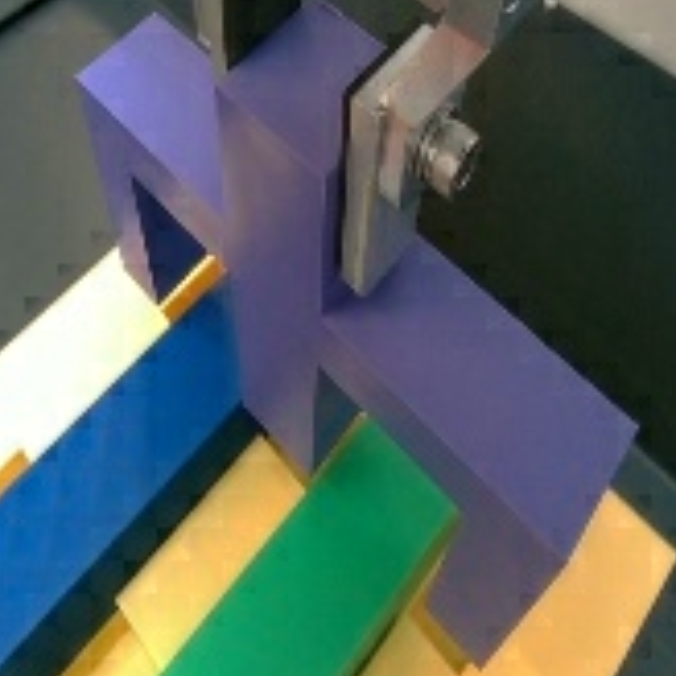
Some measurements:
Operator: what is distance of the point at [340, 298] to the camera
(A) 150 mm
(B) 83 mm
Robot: A
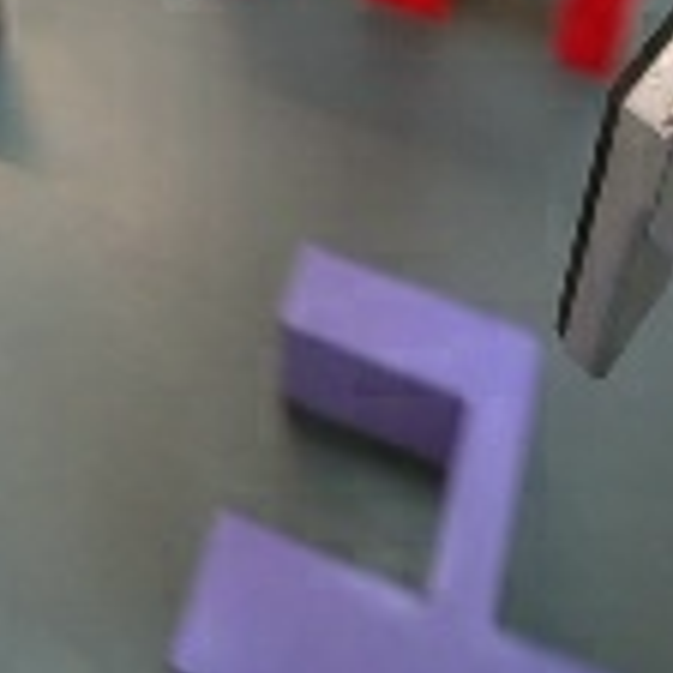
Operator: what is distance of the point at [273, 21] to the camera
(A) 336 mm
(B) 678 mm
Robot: A
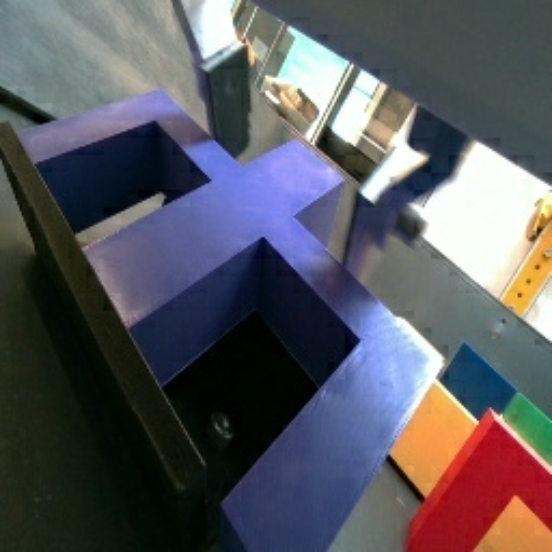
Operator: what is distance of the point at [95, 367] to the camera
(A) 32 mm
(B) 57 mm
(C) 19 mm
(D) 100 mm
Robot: D
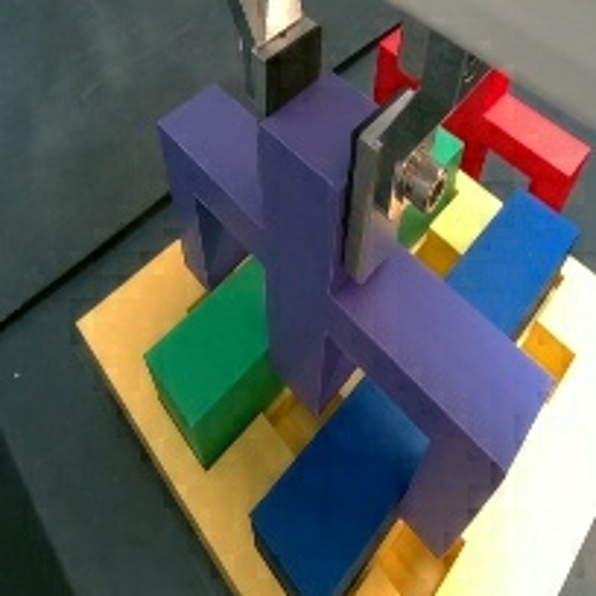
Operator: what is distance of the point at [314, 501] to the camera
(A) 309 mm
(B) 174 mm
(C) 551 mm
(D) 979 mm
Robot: B
